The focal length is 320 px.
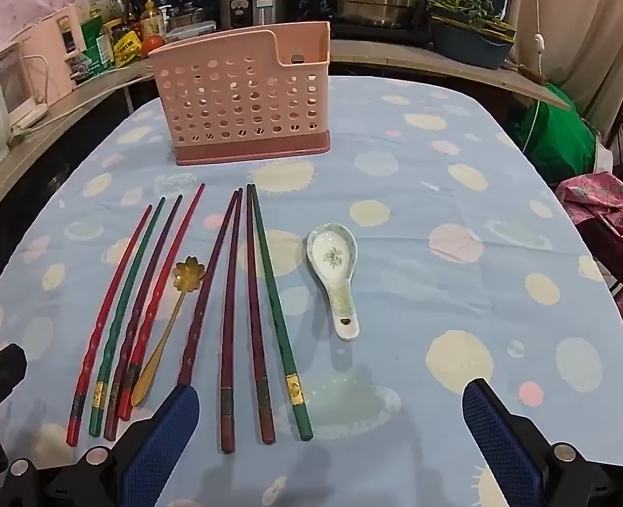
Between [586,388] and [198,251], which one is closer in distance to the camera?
[586,388]

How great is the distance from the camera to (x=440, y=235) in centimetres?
26.2

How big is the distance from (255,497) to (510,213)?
1.073ft

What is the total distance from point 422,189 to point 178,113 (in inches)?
10.73

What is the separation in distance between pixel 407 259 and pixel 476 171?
0.177 meters

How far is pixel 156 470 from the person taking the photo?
0.229ft

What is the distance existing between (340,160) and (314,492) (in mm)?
307

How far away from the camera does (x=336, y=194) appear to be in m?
0.304

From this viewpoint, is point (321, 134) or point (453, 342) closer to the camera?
point (453, 342)

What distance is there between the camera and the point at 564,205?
75.7 centimetres

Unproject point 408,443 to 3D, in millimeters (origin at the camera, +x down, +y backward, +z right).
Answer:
(106, -155, 54)

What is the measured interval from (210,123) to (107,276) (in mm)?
190

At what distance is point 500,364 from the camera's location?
18.3 cm

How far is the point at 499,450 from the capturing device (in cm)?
7.0

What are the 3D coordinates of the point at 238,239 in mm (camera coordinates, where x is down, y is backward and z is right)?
(-13, -271, -62)

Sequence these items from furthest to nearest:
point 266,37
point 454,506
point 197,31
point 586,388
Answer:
point 197,31 → point 266,37 → point 586,388 → point 454,506

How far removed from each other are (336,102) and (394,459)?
47.4 cm

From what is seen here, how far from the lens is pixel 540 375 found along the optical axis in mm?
173

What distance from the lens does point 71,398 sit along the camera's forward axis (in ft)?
0.576

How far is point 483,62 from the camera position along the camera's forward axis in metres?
0.656

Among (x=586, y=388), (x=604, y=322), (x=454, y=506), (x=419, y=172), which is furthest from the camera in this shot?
(x=419, y=172)

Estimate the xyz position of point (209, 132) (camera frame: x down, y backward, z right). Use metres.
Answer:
(-0.137, -0.334, -0.113)

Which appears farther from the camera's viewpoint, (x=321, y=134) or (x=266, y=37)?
(x=321, y=134)
